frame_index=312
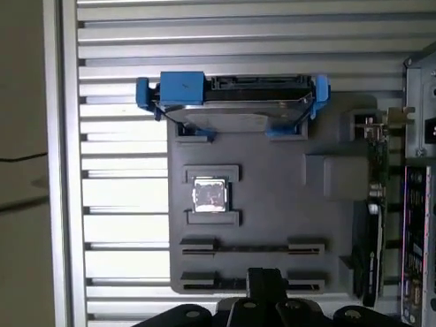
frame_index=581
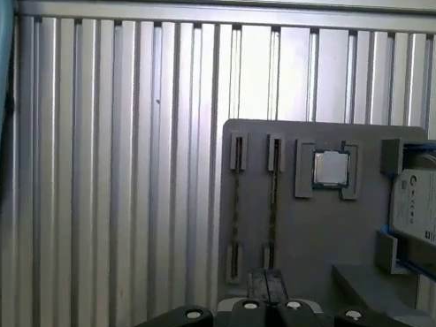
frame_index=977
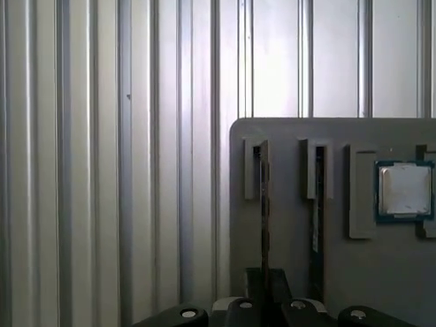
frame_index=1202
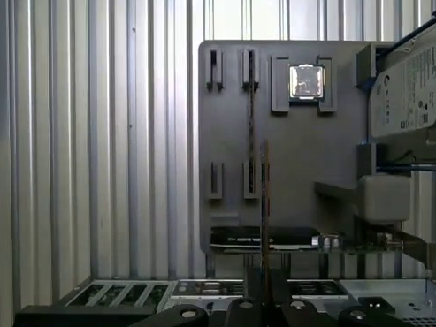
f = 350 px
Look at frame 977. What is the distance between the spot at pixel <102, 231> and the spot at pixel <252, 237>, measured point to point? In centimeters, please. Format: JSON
{"estimate_cm": 9.8}
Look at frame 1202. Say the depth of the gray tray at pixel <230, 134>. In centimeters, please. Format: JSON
{"estimate_cm": 35.0}
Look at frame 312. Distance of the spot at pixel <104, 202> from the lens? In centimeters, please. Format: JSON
{"estimate_cm": 38.2}
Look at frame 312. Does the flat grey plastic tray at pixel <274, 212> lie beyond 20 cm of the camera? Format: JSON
{"estimate": true}
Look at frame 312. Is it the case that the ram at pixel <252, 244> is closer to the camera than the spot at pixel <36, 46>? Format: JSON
{"estimate": true}
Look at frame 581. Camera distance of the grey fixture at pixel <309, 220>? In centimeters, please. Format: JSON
{"estimate_cm": 34.6}
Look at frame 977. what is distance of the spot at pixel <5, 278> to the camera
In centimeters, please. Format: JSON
{"estimate_cm": 23.6}
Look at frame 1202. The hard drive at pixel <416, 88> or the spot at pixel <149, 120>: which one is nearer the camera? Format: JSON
{"estimate": "hard drive at pixel <416, 88>"}
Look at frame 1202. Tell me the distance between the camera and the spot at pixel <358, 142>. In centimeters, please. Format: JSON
{"estimate_cm": 34.6}
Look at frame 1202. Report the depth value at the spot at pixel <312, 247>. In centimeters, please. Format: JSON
{"estimate_cm": 27.6}
